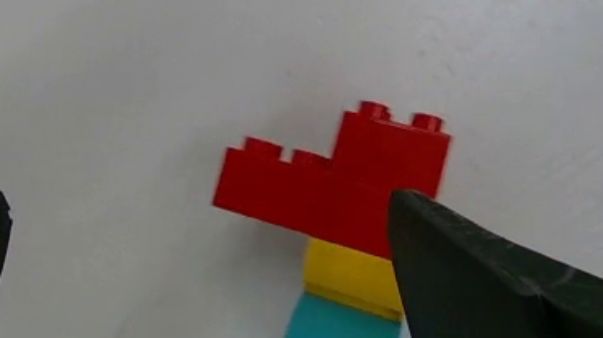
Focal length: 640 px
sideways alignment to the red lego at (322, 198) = right: 4 cm
